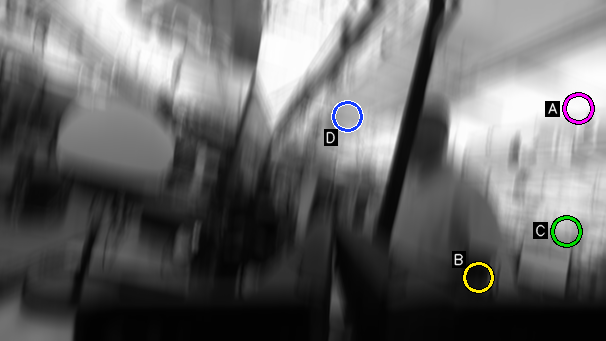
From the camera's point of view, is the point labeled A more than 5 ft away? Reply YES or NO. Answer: YES
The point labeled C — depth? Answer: Maybe 14.5 ft.
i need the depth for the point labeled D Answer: Around 16.1 ft.
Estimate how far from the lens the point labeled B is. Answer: Estimated at 2.7 ft.
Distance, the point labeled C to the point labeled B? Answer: I'd say 16.2 ft.
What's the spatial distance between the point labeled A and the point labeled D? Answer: They're about 9.2 ft apart.
